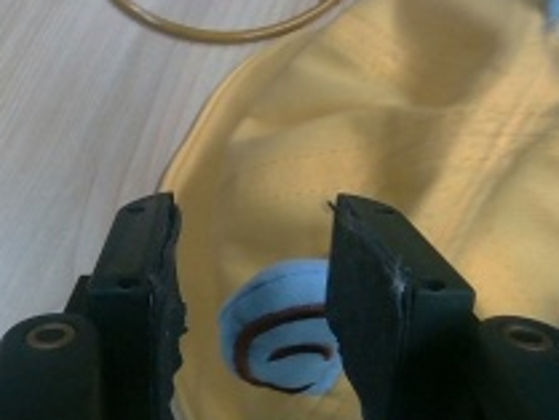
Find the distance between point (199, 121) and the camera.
Approx. 10.6 in.
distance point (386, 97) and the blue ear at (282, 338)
Approx. 3.3 in.
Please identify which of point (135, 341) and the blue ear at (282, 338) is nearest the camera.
Point (135, 341).
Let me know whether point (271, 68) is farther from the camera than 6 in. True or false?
True.
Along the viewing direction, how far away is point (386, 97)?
Approx. 7.2 in.
